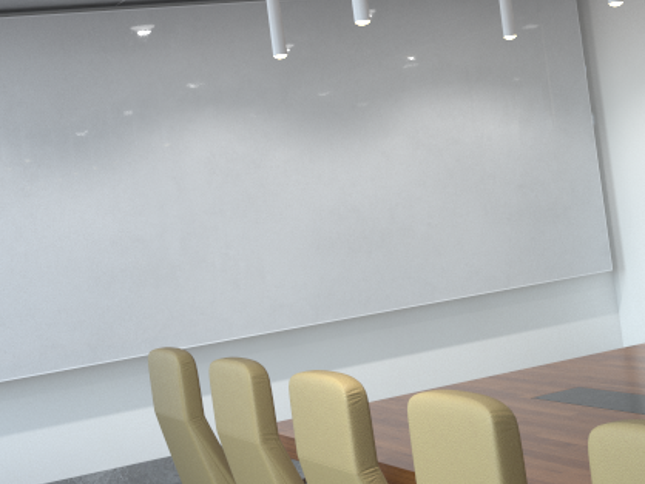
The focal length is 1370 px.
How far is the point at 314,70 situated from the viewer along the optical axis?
34.2 feet

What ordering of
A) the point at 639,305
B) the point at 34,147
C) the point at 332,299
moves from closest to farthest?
the point at 34,147
the point at 332,299
the point at 639,305

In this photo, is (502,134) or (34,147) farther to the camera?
(502,134)

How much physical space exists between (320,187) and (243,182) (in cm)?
61

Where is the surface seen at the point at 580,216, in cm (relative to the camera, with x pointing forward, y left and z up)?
(1131, -216, 21)

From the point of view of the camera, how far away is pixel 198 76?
10082 mm

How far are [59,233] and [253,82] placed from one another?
182cm

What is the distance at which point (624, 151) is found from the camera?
1127 cm

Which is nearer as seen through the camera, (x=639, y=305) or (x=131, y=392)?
(x=131, y=392)

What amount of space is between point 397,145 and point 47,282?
2.88 meters

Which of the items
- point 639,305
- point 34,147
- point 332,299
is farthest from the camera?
point 639,305

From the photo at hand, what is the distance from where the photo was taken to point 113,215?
32.2ft

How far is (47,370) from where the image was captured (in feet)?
31.6

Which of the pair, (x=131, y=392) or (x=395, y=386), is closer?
(x=131, y=392)

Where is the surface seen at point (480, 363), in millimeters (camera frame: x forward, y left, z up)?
(11148, -1294, -990)

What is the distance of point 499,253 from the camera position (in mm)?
11001

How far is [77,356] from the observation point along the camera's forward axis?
9.71m

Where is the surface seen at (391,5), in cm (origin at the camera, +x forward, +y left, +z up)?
(1069, -54, 186)

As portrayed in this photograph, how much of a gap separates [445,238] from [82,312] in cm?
290

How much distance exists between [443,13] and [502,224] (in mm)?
1767

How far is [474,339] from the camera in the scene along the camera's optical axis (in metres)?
11.1

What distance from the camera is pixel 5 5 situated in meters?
9.46

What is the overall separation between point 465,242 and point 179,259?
7.68 ft
